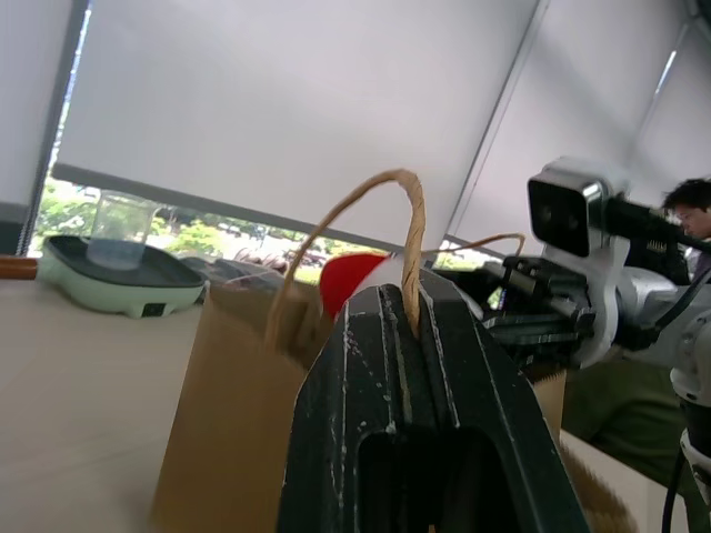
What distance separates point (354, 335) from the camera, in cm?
Somewhere near 6.7 cm.
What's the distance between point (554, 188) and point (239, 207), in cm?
About 91.8 cm.
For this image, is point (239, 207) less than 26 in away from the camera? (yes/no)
No.
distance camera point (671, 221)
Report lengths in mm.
Approximately 216 mm.
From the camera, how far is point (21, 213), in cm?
70.5 cm.
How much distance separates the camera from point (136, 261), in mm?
Approximately 637 mm.
